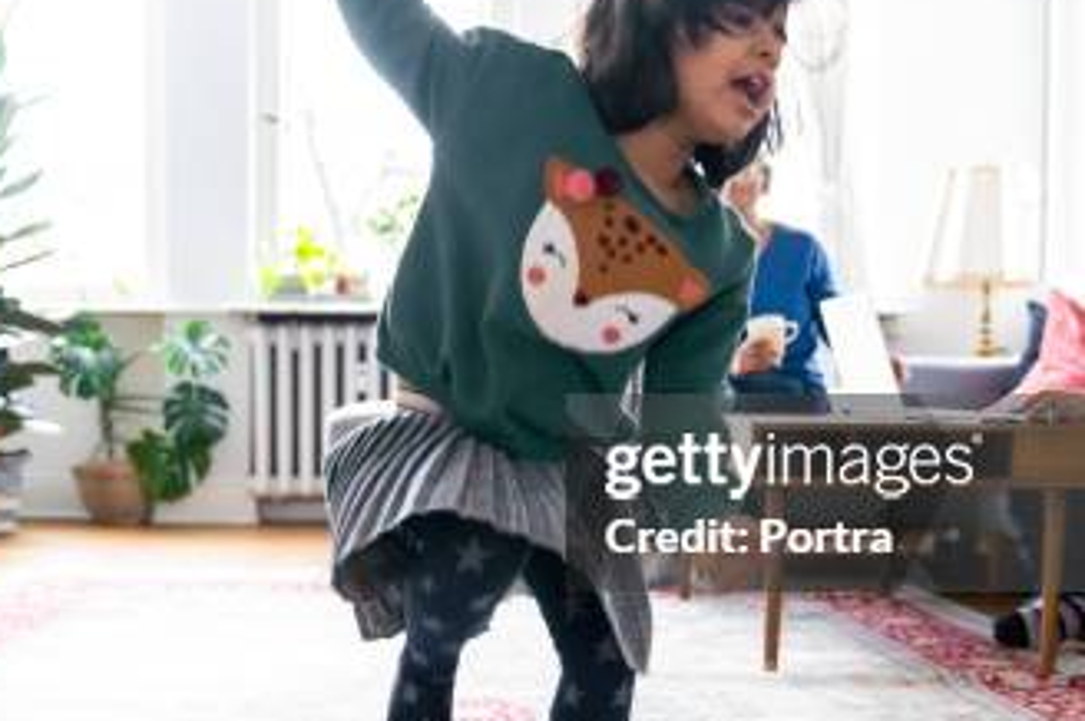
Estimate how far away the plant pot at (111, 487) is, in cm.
539.1
